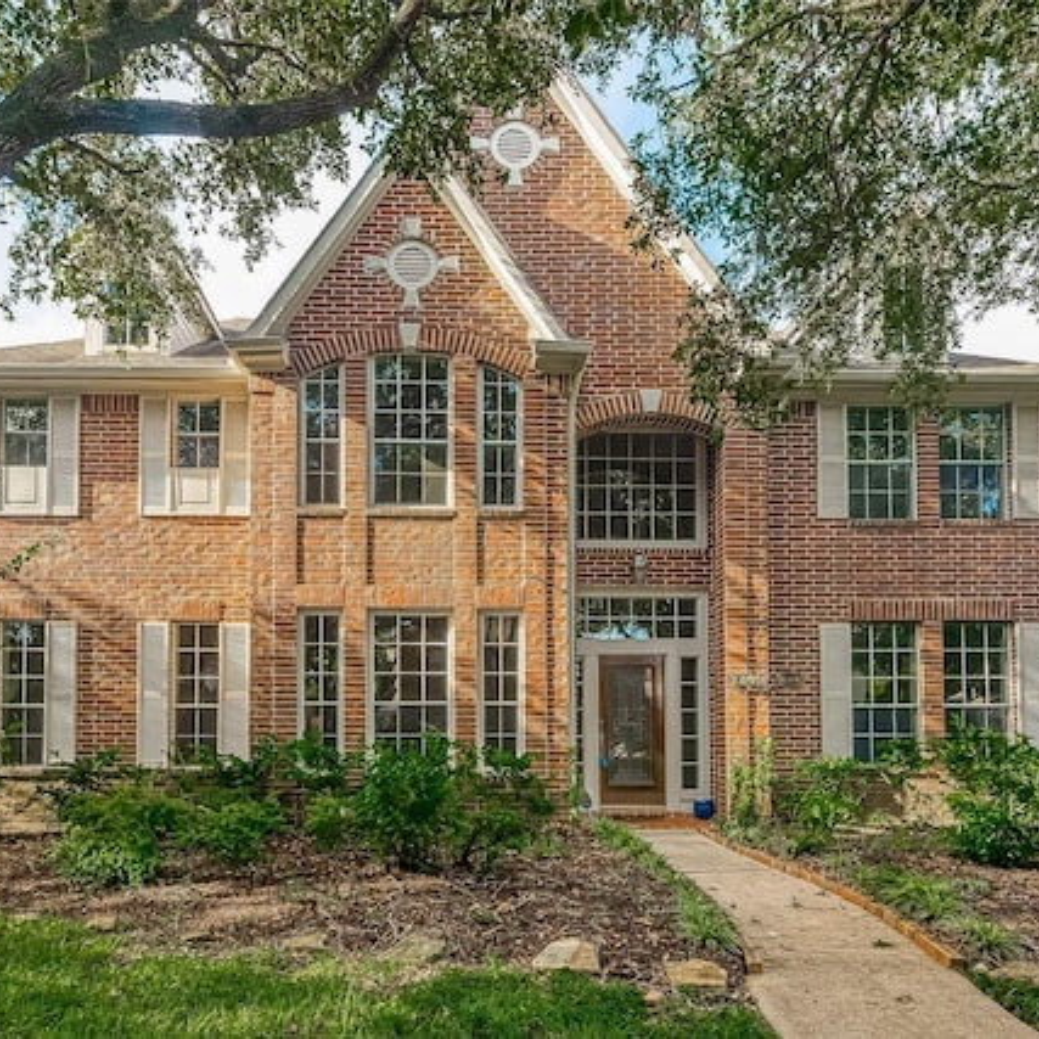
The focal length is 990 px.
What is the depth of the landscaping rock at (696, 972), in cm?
586.7
